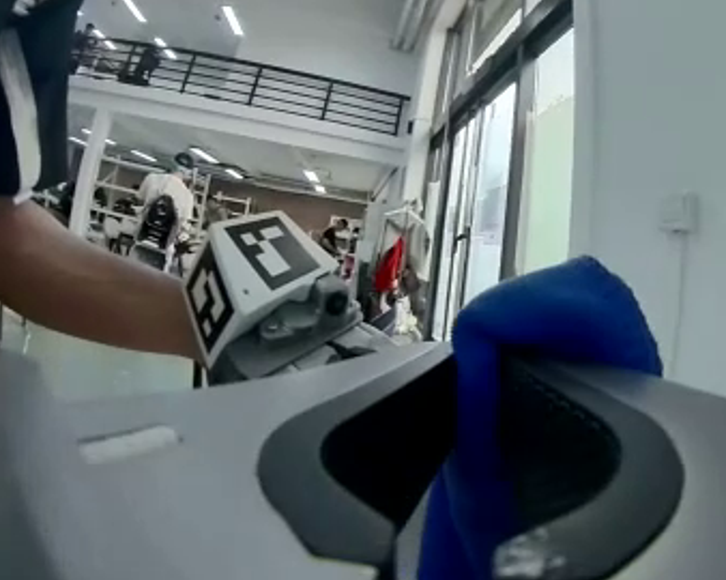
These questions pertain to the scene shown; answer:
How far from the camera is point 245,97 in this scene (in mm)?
4897

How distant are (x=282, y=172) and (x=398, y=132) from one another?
2590 mm

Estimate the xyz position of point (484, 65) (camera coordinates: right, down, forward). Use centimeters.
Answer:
(87.6, -176.2, 203.6)

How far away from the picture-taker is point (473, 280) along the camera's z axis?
2.297m

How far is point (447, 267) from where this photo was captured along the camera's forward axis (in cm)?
285.3

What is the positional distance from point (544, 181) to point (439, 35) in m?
3.994

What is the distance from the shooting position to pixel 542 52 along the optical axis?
1.390 metres

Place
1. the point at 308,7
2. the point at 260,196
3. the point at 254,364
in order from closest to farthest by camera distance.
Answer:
the point at 254,364 → the point at 308,7 → the point at 260,196

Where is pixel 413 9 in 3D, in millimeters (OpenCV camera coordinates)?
(474, -4229, 3803)

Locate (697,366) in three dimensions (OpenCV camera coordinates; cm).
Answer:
(59.9, 20.5, 43.0)

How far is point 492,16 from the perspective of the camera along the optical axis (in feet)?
7.897

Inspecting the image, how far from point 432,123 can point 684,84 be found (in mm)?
4077

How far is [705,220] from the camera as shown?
38.5cm

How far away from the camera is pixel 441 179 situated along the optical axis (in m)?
3.299

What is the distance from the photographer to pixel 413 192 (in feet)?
13.624

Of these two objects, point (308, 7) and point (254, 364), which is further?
point (308, 7)

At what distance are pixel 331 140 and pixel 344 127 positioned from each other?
0.955ft

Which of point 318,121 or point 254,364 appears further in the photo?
point 318,121

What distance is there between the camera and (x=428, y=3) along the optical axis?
3.556 meters

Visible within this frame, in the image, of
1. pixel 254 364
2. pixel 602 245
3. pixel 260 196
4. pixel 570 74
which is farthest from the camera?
pixel 260 196

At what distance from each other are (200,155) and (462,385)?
7.007m

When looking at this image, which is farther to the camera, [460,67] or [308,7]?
[308,7]

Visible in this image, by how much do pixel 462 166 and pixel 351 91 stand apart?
3316mm
